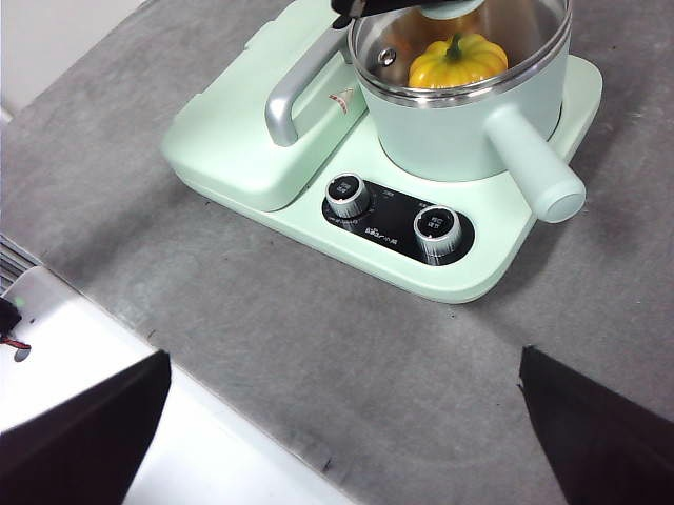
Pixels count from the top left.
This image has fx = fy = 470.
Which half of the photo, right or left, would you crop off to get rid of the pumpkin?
right
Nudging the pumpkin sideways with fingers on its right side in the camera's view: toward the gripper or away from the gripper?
toward the gripper
